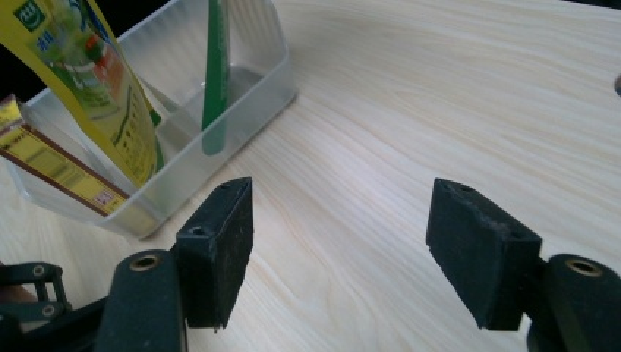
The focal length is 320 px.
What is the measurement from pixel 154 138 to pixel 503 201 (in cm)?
29.5

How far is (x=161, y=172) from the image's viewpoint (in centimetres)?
24.5

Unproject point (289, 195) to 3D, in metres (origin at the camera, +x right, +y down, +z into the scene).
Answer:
(-0.018, 0.016, 0.265)

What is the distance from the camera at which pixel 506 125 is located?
0.812 feet

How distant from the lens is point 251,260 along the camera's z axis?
0.241 metres

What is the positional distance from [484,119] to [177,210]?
0.273 meters

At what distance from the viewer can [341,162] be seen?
0.886 feet

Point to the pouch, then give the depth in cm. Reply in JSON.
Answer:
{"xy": [95, 74], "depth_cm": 21.6}

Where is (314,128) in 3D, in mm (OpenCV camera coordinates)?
(4, -45, 301)

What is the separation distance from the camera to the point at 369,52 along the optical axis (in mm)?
343

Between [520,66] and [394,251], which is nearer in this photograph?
[394,251]

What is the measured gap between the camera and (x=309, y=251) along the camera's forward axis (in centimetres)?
23.2

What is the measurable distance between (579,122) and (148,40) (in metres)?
0.389

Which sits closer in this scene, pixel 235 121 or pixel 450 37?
pixel 235 121

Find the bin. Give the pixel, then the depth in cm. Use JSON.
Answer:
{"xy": [274, 74], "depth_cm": 28.4}

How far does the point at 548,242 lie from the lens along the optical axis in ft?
0.634

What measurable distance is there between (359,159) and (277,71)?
0.353ft

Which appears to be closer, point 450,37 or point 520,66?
point 520,66

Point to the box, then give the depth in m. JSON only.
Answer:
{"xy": [51, 165], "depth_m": 0.205}

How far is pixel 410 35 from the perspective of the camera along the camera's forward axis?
341 millimetres
